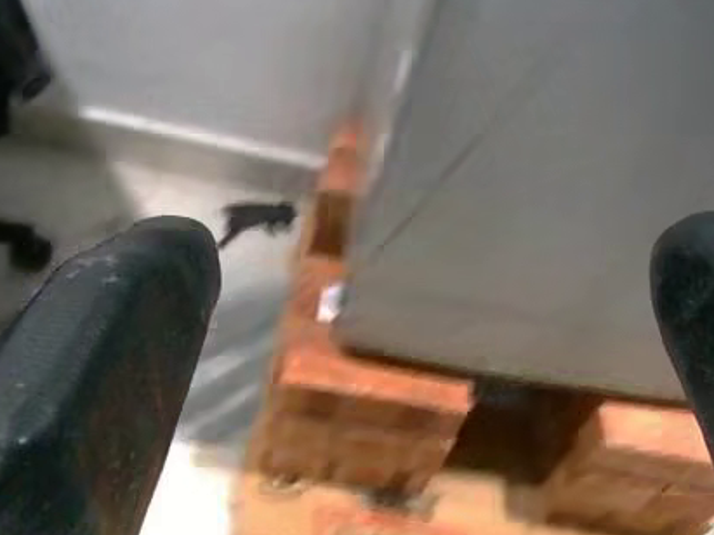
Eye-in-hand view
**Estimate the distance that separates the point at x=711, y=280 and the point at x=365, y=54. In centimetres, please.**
roughly 96.2 centimetres

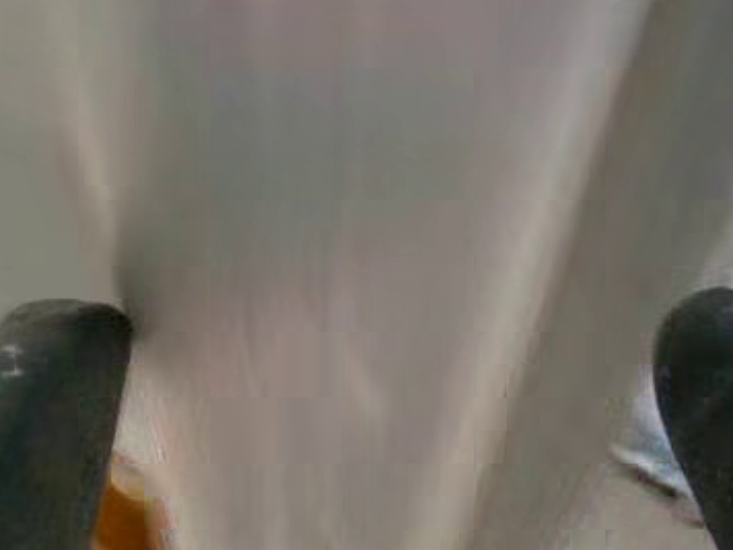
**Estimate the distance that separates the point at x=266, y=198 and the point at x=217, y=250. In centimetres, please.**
roughly 1.1 centimetres

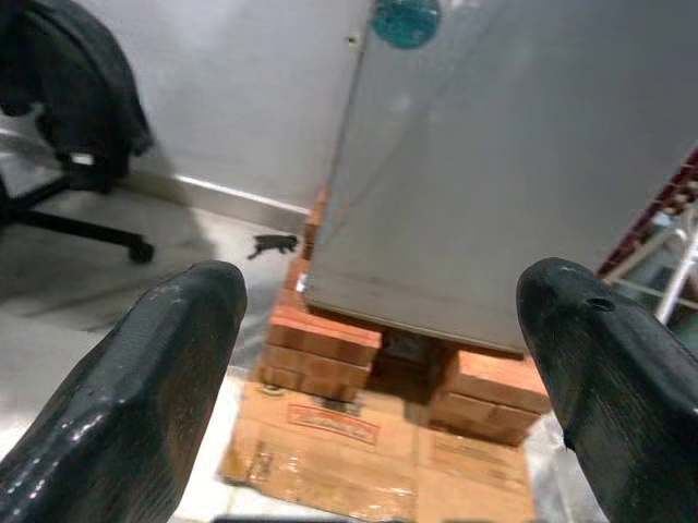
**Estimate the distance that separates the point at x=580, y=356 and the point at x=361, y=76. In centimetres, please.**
roughly 50.5 centimetres

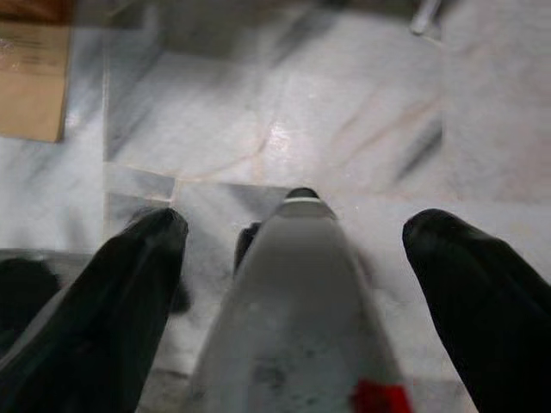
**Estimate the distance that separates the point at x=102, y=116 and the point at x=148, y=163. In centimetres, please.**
roughly 11.6 centimetres

